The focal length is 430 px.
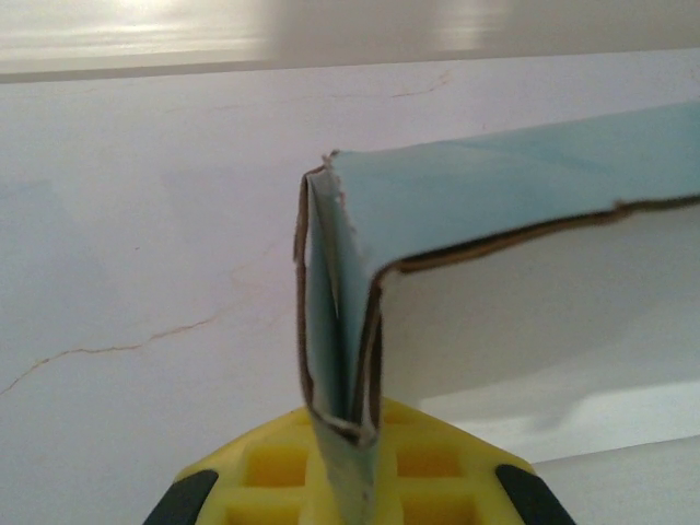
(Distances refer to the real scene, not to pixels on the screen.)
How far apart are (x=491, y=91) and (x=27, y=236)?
1.132ft

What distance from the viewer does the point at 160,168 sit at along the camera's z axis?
281mm

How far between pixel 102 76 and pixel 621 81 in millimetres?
466

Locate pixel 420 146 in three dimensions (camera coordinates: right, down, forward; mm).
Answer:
(48, -80, 296)

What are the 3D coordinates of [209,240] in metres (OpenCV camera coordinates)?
(-0.077, -0.012, 0.234)

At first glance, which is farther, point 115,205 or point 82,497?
point 115,205

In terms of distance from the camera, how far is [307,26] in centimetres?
39.9

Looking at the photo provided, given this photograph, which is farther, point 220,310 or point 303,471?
point 220,310

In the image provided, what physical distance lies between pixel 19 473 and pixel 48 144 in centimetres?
24.1

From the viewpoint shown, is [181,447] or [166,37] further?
[166,37]

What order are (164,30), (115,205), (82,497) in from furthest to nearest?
(164,30) → (115,205) → (82,497)

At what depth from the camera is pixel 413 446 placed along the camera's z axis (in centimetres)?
7.1

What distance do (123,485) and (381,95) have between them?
1.028ft

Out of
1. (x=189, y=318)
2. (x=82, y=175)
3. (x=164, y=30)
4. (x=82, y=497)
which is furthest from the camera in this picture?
(x=164, y=30)

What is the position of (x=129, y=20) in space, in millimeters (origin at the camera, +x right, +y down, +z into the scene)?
(-197, -215, 379)

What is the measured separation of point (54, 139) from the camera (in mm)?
309

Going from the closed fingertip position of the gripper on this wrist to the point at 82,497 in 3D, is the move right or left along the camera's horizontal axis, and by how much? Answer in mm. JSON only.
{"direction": "left", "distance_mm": 93}

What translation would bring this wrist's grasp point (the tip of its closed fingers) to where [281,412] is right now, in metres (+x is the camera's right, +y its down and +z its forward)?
(-0.028, 0.023, 0.072)

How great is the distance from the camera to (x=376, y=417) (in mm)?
82

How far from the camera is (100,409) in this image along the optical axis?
0.17 m

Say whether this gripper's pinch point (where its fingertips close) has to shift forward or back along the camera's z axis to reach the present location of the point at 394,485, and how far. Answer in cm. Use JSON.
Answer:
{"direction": "back", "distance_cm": 3.4}

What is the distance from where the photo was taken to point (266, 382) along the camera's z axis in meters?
0.17

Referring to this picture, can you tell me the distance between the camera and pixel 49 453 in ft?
0.51

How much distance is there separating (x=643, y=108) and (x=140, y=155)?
1.246 ft

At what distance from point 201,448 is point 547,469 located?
12.4 cm

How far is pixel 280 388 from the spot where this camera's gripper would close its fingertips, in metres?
0.09

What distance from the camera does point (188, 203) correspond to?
0.26 meters
